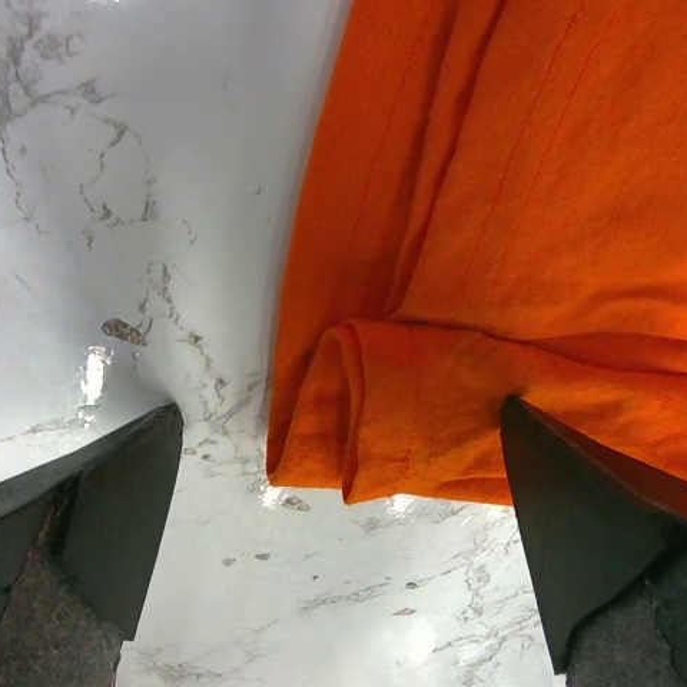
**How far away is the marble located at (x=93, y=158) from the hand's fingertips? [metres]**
0.083m

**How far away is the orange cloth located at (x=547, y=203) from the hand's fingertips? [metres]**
0.073m

